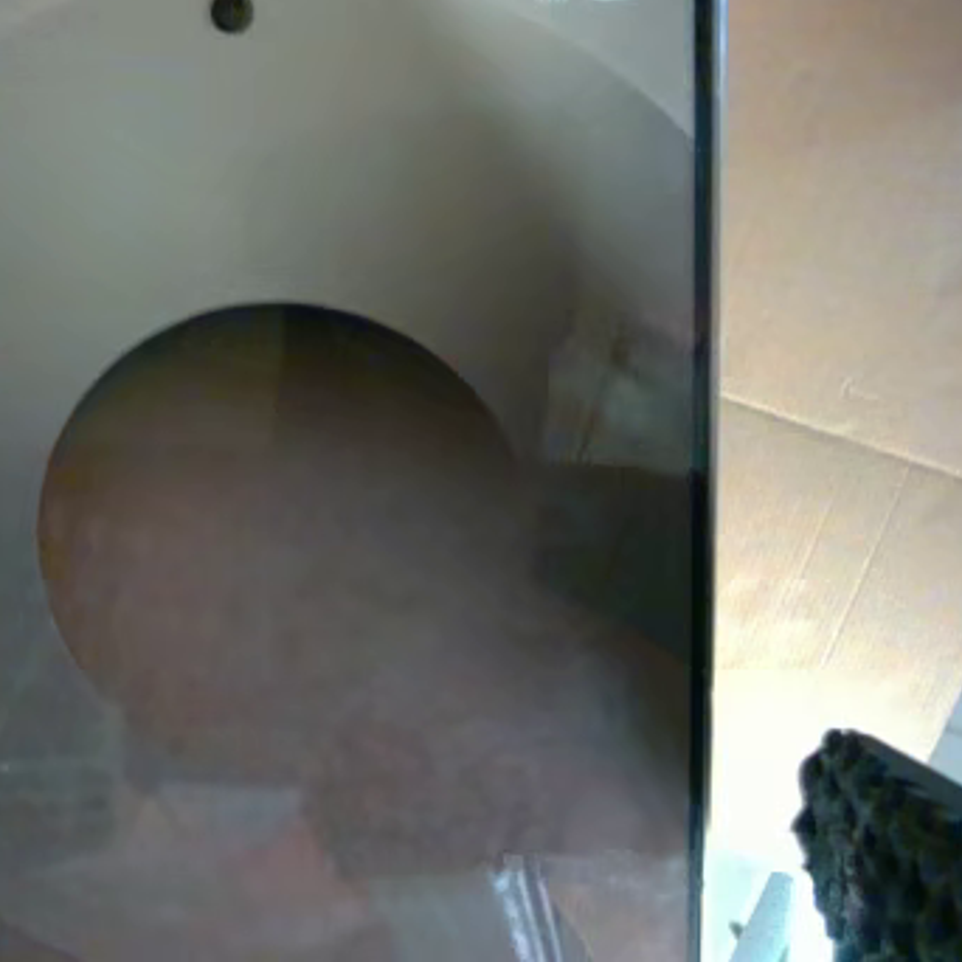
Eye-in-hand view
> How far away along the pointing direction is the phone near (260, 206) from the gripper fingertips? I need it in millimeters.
11
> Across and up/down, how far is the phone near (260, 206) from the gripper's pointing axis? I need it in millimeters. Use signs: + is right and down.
-9, -57
